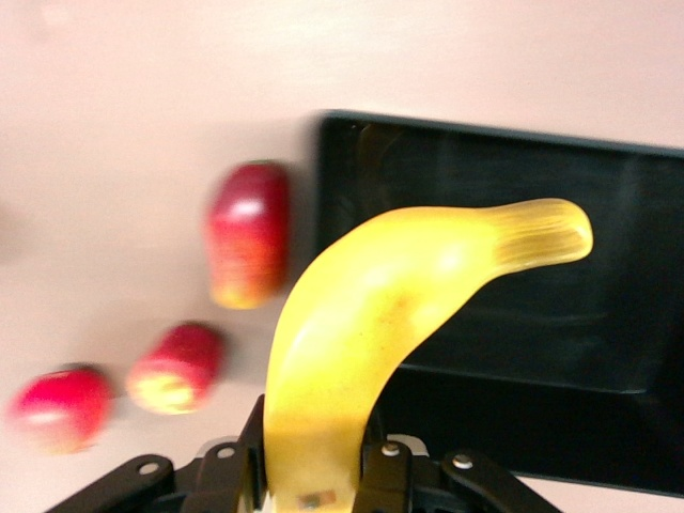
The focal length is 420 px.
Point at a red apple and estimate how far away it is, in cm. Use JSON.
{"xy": [248, 218], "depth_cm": 28.6}
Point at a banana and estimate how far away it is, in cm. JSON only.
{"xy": [392, 280], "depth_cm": 10.6}
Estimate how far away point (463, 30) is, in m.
0.276
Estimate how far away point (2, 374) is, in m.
0.442
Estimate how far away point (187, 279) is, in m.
0.375
